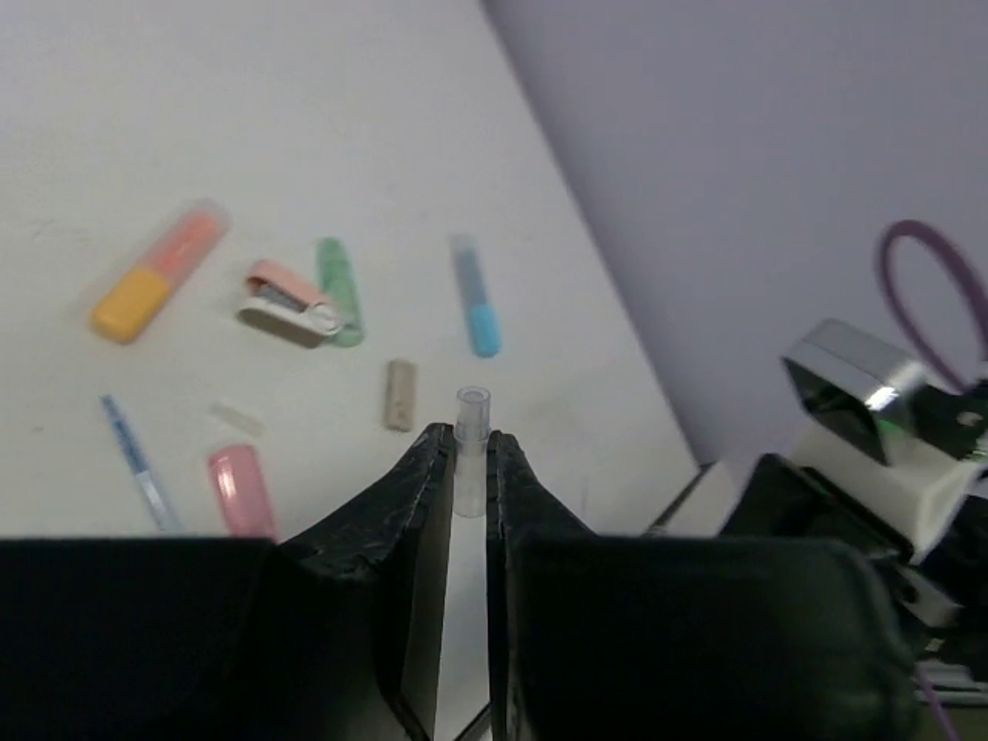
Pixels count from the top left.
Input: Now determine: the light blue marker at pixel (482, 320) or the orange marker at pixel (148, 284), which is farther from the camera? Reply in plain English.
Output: The farther one is the light blue marker.
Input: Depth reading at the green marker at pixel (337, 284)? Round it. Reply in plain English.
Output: 44cm.
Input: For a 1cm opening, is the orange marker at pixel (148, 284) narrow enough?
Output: Nope
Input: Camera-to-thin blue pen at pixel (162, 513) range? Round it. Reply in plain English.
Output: 32cm or so.
